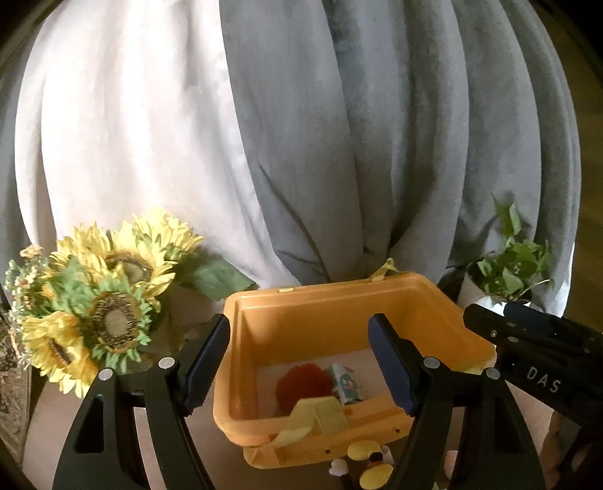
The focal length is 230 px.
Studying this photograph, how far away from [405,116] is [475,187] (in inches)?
7.15

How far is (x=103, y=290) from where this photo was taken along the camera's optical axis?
0.13m

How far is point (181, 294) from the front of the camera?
334 millimetres

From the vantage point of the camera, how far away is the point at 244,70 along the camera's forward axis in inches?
9.59

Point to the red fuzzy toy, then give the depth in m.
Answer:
[302,385], 0.256 m

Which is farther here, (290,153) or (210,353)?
(290,153)

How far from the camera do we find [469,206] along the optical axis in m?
0.34

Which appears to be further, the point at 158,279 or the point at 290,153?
the point at 290,153

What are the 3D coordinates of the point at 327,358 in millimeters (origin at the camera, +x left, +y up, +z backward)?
(-46, -165, -347)

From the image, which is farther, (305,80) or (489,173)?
(489,173)

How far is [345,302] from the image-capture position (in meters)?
0.31

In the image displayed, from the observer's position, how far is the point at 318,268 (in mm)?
397

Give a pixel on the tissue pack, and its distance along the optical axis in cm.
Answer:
(347, 383), 25.2 cm

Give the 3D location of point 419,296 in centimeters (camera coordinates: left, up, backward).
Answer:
(-18.1, -6.1, -31.1)

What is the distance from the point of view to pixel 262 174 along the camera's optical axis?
1.107 feet

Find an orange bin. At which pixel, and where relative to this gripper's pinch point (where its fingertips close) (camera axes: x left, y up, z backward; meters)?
(339, 305), offset (-0.056, -0.034, -0.180)

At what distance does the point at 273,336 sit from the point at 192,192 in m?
0.22

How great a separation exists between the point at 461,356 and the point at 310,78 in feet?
1.23

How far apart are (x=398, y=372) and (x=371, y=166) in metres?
0.28

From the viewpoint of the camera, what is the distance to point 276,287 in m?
0.38
